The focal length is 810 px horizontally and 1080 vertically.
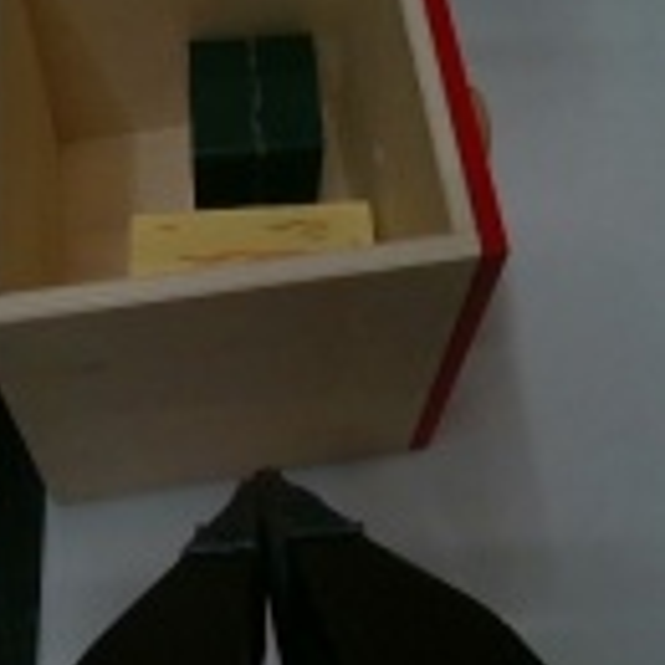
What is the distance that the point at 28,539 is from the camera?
25.0 centimetres

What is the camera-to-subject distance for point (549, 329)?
29.0 centimetres

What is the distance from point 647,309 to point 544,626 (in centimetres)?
9.9

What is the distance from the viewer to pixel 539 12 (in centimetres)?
34.5

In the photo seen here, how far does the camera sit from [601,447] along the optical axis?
27.6 centimetres

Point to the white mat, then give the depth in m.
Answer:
(641, 294), 0.301 m

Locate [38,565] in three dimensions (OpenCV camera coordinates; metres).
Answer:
(-0.095, 0.056, 0.248)

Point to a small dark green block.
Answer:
[258,99]

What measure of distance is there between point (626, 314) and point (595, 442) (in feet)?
0.135

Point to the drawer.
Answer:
(207, 120)

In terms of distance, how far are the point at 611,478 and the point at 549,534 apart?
0.027 metres

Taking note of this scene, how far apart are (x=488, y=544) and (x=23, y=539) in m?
0.150

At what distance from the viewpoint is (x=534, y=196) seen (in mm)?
311

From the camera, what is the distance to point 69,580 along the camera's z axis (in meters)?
0.244

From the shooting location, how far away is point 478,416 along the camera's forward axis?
0.275m

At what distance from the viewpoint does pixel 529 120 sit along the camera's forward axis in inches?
12.73

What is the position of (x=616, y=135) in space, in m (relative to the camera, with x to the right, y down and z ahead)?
(0.109, -0.057, 0.326)
